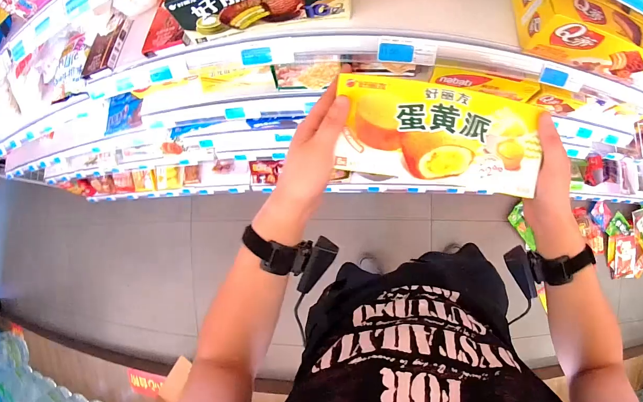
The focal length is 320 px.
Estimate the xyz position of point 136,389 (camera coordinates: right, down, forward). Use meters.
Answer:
(-1.160, 1.000, 1.415)

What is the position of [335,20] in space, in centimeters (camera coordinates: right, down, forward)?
(0.5, -25.3, 40.2)

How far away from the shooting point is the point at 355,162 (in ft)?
1.136

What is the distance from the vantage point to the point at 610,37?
0.252 m

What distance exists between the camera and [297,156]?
344mm

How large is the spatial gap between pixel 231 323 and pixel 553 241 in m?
0.391

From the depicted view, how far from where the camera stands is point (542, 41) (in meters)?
0.322

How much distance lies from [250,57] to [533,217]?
44.1 cm

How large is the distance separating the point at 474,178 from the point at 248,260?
26.8 centimetres

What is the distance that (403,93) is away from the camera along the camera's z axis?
0.318 m

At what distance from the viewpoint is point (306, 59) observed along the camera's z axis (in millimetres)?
541

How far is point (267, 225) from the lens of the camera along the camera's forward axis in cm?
35.4

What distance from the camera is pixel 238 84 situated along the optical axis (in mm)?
629

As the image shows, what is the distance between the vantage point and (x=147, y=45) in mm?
438

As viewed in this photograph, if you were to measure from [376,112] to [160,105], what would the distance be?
566 millimetres

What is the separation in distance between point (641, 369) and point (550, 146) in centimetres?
221.8

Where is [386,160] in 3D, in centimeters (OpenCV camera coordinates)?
(6.8, -4.3, 33.5)

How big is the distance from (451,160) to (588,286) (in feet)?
0.748
